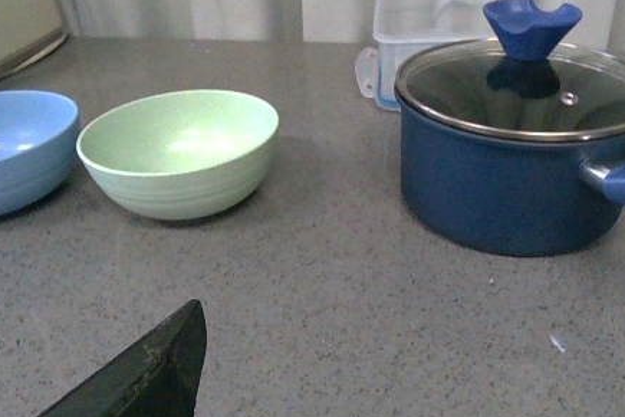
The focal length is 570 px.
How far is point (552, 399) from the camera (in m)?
0.262
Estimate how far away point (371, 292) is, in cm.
32.7
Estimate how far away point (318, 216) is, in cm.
39.5
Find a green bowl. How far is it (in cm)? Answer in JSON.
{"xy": [174, 156], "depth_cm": 43.9}
